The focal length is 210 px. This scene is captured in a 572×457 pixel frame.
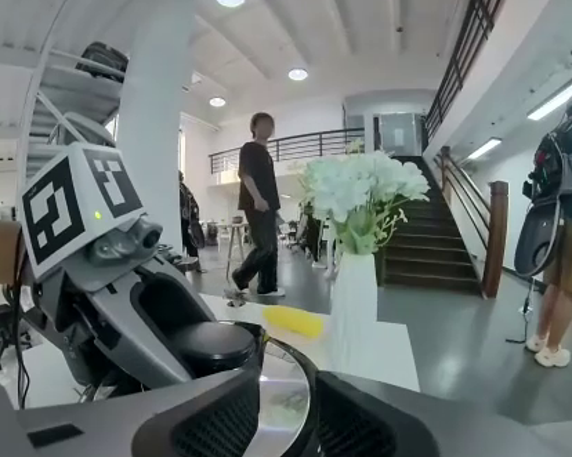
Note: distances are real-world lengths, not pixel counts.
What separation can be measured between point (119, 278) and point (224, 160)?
7.758 m

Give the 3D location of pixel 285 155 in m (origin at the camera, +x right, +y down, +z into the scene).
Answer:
(-0.024, -2.442, 6.960)

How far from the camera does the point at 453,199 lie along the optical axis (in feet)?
11.097

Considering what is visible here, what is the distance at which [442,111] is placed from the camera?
3.615 meters

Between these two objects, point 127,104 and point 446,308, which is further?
point 446,308

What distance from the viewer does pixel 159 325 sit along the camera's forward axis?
0.562ft

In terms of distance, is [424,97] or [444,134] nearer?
[444,134]

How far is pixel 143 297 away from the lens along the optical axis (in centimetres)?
16.5

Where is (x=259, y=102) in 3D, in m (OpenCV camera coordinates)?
(-0.912, -4.368, 6.908)

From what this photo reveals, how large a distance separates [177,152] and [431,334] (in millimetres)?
2067

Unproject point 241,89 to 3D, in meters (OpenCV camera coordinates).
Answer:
(-1.567, -5.031, 6.969)

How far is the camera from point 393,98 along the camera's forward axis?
5918 mm

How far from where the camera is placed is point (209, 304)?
25.34 inches

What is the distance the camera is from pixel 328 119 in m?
6.530

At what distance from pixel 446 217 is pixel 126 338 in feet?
13.068

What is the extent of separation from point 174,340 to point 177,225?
1.021 metres

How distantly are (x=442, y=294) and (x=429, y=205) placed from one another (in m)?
2.010

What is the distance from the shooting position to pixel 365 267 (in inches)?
11.19

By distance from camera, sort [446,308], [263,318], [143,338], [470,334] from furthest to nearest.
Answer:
[446,308]
[470,334]
[263,318]
[143,338]

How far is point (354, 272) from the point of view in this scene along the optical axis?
287mm

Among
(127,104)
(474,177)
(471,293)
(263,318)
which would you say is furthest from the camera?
(474,177)

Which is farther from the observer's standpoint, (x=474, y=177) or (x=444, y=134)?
(x=474, y=177)

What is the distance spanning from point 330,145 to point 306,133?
2.975 ft
